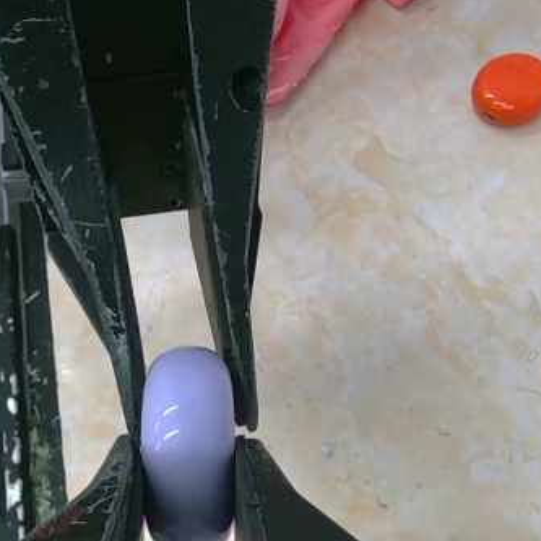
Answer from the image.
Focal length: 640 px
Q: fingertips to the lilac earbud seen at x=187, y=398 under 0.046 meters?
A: Yes
